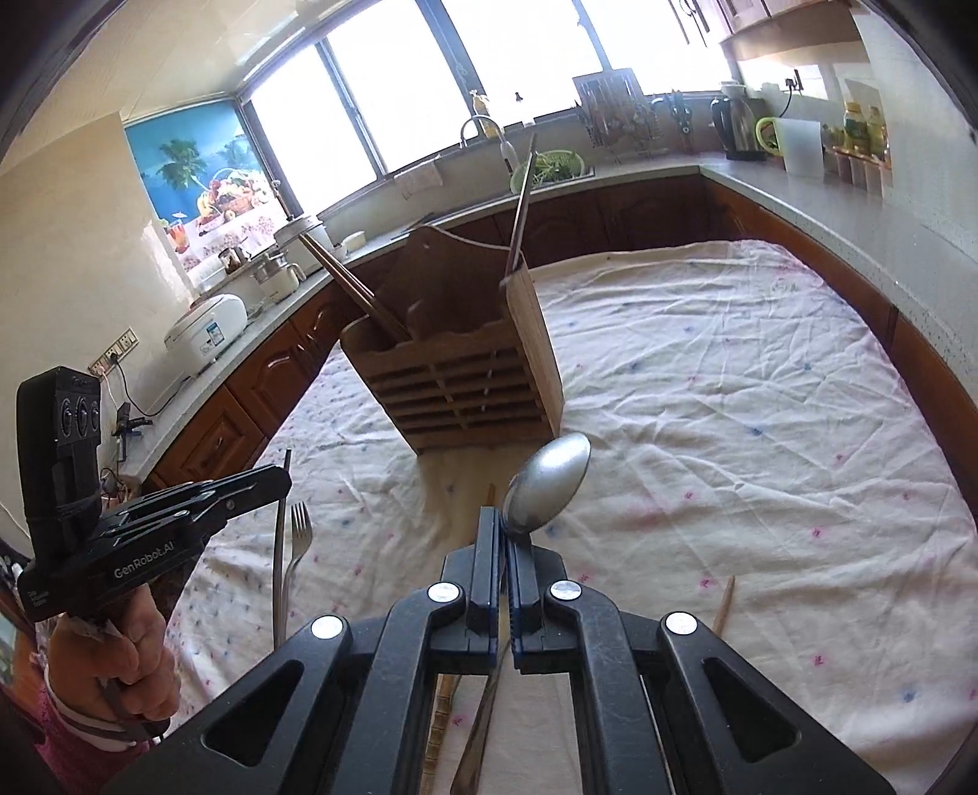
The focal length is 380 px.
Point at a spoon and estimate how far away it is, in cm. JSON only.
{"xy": [548, 481], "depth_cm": 10.3}
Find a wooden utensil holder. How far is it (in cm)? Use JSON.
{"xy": [480, 388], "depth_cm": 28.2}
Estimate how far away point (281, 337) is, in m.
1.146
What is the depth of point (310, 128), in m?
1.532
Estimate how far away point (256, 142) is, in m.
1.523
